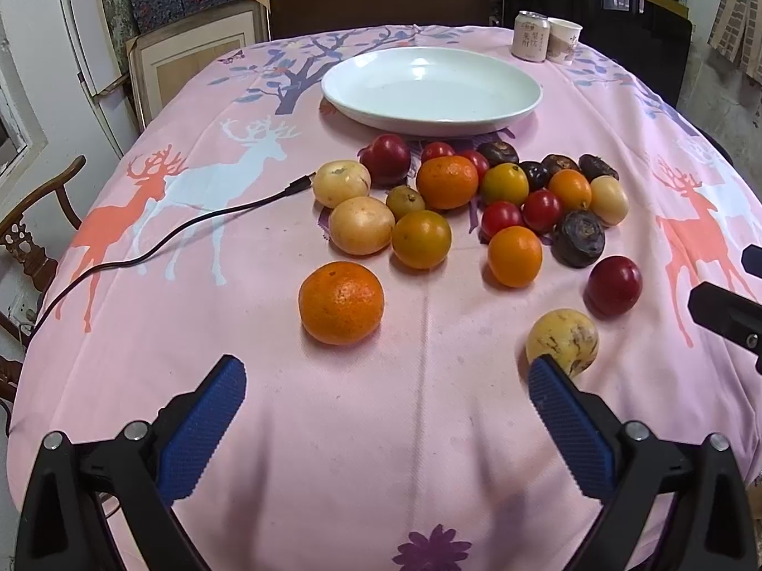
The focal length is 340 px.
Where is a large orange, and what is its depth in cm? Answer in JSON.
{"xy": [342, 297], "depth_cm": 16.9}
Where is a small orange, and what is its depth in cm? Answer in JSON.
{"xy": [516, 249], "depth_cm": 19.5}
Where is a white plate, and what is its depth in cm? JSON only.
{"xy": [414, 91], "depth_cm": 38.8}
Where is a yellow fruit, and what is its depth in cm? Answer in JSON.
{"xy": [565, 335], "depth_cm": 15.2}
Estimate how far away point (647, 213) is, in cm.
23.5
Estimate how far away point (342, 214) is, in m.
0.22
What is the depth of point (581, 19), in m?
1.76
